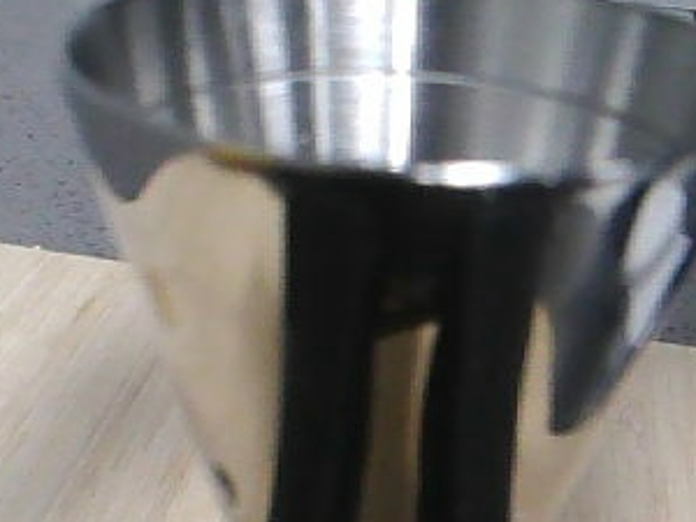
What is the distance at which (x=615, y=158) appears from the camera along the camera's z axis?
0.10m

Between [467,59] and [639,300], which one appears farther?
[467,59]

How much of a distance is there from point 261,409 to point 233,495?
0.48 inches

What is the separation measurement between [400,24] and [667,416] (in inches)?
7.59

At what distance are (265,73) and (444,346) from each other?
54 millimetres

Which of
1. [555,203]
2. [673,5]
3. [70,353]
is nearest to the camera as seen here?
[555,203]

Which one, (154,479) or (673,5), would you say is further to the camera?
(673,5)

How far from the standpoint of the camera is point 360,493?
7.4 centimetres

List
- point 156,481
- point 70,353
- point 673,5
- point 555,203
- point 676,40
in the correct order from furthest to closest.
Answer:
point 673,5
point 70,353
point 156,481
point 676,40
point 555,203

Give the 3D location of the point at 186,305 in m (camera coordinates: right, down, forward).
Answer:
(-0.010, 0.003, 0.072)

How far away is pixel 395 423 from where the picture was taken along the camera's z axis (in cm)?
7.0

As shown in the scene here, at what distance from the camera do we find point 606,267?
0.07m

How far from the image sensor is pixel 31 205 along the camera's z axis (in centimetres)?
39.9

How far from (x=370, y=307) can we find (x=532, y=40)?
56 mm

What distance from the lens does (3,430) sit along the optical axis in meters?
0.26

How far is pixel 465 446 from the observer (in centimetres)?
7.2

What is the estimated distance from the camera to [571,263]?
2.53 inches

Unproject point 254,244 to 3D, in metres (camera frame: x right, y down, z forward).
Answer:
(-0.005, -0.001, 0.065)

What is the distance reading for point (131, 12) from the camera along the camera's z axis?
10.0 centimetres

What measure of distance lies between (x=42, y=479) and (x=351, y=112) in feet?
0.51

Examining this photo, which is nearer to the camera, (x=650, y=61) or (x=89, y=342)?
(x=650, y=61)

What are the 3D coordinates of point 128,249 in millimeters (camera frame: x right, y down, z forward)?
(-15, -1, 77)
